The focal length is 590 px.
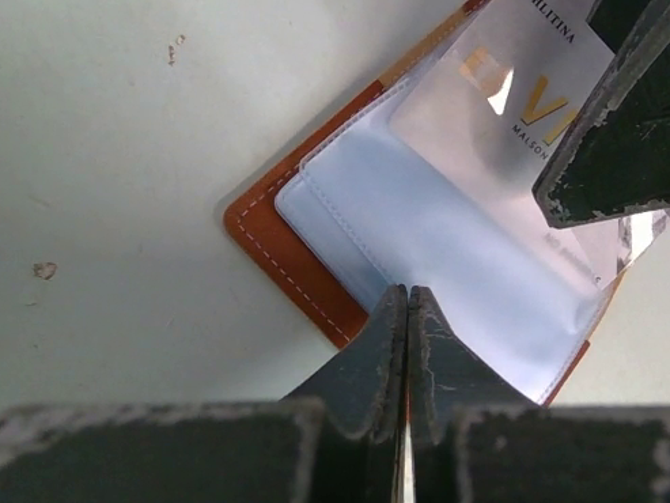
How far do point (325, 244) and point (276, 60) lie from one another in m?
0.050

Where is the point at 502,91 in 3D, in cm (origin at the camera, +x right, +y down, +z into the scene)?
(4.8, -4.6, 16.0)

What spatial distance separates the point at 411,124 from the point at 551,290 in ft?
0.207

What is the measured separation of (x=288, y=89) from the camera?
155 millimetres

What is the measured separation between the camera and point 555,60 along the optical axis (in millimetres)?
162

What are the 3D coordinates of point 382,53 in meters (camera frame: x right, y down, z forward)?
(0.014, -0.057, 0.166)

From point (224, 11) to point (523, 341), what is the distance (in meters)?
0.120

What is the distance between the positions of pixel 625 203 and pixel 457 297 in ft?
0.169

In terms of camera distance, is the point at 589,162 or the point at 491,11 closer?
the point at 589,162

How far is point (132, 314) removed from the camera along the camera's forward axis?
137 millimetres

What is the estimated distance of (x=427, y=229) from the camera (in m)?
0.156

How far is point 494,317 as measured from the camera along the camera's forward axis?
162 mm

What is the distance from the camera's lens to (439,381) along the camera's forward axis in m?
0.085

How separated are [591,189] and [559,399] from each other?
80 millimetres

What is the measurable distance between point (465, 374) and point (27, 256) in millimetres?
96

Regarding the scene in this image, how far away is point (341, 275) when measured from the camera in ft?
0.493

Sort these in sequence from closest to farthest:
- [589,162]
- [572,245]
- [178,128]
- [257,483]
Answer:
[257,483], [589,162], [178,128], [572,245]

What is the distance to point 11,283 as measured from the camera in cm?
12.9

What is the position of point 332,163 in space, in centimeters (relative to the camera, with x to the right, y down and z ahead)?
(0.0, -2.3, 15.2)

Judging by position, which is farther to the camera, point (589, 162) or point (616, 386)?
point (616, 386)

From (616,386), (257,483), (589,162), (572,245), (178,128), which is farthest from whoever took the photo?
(616,386)

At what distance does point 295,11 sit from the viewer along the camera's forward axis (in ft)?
0.516
